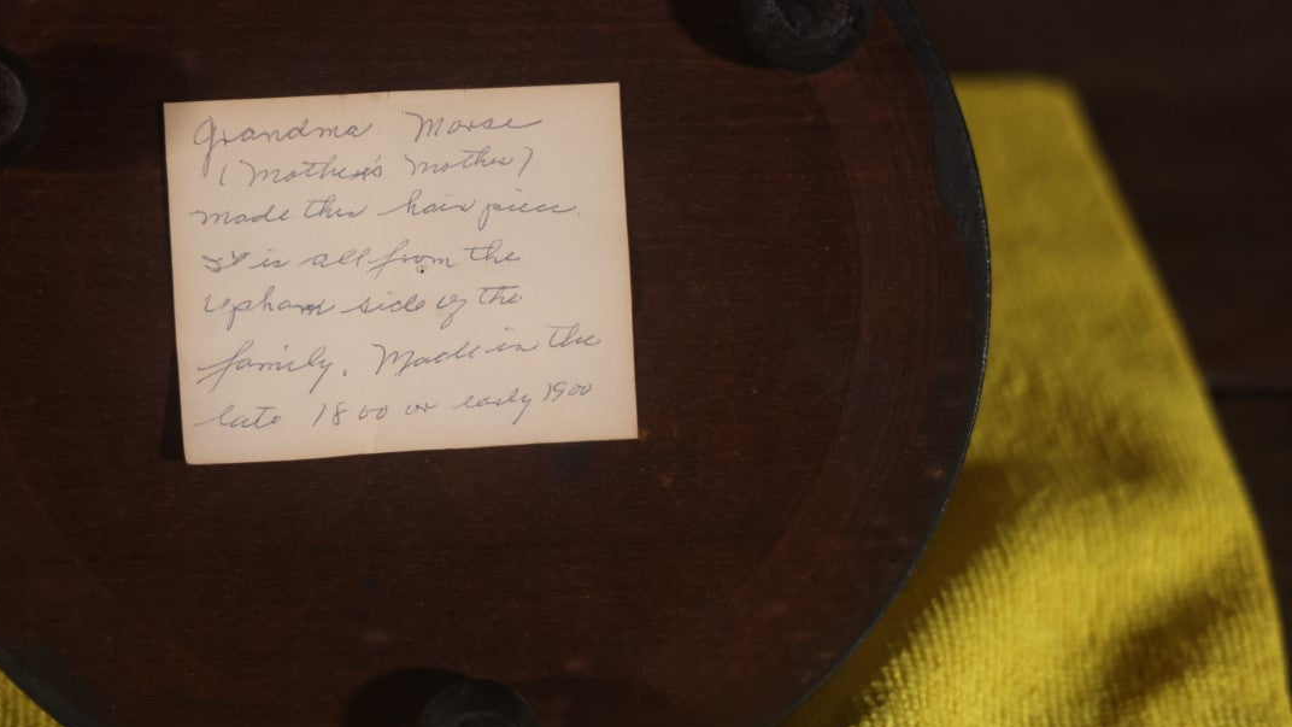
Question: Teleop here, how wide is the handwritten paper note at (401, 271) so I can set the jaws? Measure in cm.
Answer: 10.1

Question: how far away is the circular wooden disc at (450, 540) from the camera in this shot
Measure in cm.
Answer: 53.2

